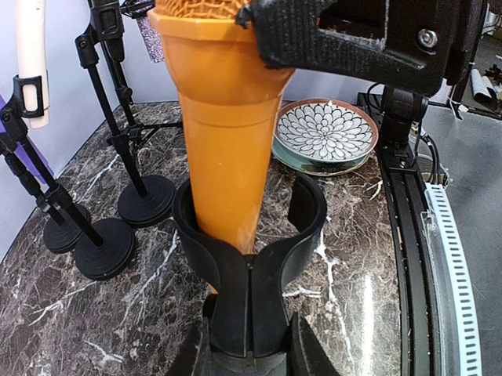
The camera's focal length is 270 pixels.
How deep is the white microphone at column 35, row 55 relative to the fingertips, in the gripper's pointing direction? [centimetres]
around 15.7 cm

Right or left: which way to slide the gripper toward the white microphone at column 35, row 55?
left

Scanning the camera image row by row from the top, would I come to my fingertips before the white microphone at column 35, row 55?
no

